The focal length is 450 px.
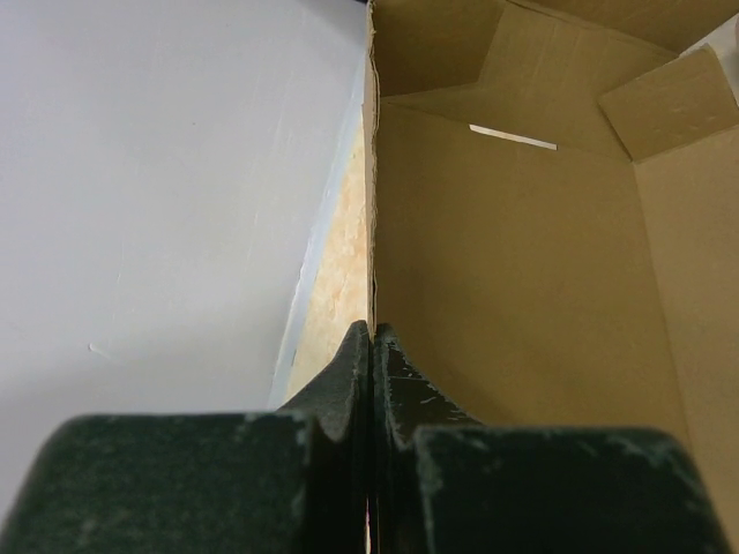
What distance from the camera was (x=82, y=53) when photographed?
1.451 feet

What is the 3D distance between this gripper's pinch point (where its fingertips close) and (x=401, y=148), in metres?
0.115

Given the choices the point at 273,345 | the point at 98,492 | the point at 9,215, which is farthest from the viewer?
the point at 273,345

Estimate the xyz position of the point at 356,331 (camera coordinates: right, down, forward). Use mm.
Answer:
(-6, 16, 138)

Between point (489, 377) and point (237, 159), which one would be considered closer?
point (489, 377)

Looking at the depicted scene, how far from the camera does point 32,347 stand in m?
0.506

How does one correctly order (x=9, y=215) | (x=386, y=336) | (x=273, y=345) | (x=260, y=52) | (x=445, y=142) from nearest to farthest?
(x=386, y=336) → (x=445, y=142) → (x=9, y=215) → (x=260, y=52) → (x=273, y=345)

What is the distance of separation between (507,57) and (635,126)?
0.307 ft

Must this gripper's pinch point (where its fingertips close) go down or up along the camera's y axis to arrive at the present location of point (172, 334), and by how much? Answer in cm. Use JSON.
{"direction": "down", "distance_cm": 5.4}

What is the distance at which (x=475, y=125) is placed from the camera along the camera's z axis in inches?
9.58

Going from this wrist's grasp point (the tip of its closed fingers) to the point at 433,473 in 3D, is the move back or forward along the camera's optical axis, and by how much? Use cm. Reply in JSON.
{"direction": "back", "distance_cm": 11.6}

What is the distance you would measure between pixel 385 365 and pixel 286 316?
57.3cm

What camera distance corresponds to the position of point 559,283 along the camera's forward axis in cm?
23.9

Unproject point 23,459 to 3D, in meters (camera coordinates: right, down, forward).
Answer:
(-0.426, 0.221, 0.541)

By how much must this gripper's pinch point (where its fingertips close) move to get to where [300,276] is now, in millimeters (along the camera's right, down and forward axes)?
(-108, -21, 501)

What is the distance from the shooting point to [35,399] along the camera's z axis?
1.723ft

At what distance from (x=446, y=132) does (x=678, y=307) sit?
16.4cm

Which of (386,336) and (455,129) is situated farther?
(455,129)

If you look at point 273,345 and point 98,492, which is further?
point 273,345

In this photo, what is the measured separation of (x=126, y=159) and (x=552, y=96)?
44.9 centimetres

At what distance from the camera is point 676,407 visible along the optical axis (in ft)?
0.797

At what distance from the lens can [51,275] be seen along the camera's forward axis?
492 mm

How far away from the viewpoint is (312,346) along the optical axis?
615mm

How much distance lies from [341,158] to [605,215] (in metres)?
0.407

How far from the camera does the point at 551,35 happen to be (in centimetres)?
21.6

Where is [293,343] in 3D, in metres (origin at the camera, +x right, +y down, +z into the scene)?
(-0.119, 0.096, 0.662)

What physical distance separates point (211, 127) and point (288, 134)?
0.094 meters
